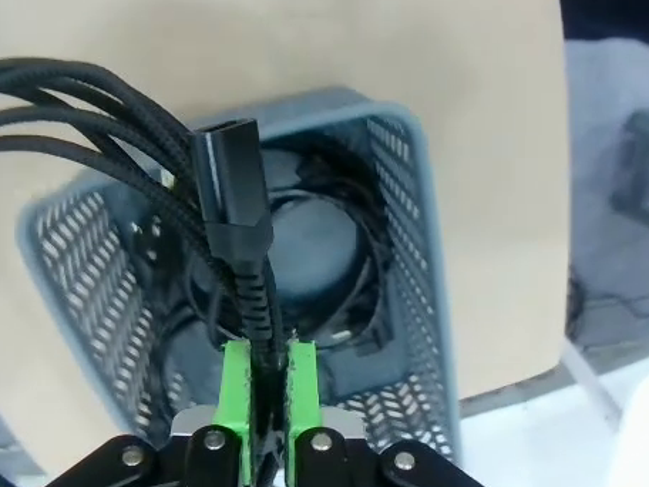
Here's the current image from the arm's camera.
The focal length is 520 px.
(1) How far would I have to move to get from pixel 513,181 to pixel 591,332 in a straight line? (in inches)
Solution: 57.1 in
(2) From this vantage point, how far off is pixel 644,107? (in inches)
Solution: 49.6 in
(3) Is pixel 513,181 further away from the camera than pixel 591,332?
Solution: No
(4) Could you estimate how far pixel 32,333 is from the camera? (in inches)
Solution: 16.2 in
(5) What's the range from the camera to pixel 554,46? (in inches)
Solution: 14.1 in
(6) Find the distance between pixel 177,255 and pixel 32,333. (in inches)
Solution: 7.1 in
